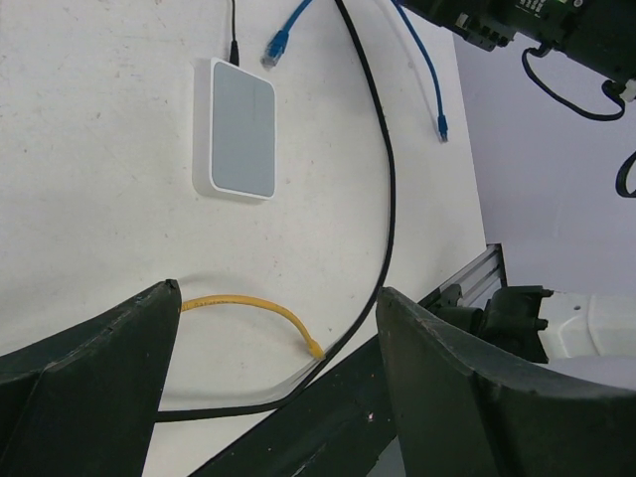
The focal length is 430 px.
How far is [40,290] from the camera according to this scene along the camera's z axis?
9.44 inches

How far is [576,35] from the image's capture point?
29.4cm

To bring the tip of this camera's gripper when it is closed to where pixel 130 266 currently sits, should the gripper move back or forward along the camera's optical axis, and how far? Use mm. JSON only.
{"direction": "forward", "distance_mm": 135}

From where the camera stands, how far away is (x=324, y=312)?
437 millimetres

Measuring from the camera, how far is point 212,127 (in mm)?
318

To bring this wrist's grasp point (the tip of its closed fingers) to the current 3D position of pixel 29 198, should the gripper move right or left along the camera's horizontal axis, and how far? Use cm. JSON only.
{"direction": "left", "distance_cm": 15.3}

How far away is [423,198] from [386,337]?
511mm

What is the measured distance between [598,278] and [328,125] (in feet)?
1.889

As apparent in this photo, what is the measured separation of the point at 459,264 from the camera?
0.701 m

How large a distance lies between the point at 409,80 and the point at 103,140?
459 mm

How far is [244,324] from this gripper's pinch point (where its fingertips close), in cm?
22.0

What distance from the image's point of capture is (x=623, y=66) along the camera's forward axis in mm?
286

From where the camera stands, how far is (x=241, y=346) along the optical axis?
0.353 metres

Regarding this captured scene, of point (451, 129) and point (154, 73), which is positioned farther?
point (451, 129)

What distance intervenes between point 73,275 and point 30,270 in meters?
0.024

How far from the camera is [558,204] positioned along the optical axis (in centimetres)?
75.8

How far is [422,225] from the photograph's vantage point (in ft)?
2.012

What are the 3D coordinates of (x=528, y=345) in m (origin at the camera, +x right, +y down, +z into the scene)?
(0.233, 0.119, 0.489)

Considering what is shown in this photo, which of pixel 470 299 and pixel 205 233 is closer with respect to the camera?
pixel 205 233

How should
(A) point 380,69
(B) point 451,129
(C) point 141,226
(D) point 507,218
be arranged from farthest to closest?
(D) point 507,218 > (B) point 451,129 > (A) point 380,69 > (C) point 141,226

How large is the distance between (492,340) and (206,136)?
39.8cm

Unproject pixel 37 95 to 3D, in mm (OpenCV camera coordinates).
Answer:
(-168, -85, 246)

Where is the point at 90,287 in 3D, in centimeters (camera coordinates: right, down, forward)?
(-14.4, 3.1, 26.2)

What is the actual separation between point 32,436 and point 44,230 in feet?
0.712

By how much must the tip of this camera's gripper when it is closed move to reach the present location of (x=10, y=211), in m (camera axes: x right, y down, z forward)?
(-0.159, -0.034, 0.082)

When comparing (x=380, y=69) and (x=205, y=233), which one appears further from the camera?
(x=380, y=69)

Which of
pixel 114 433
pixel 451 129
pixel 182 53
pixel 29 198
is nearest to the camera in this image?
pixel 114 433
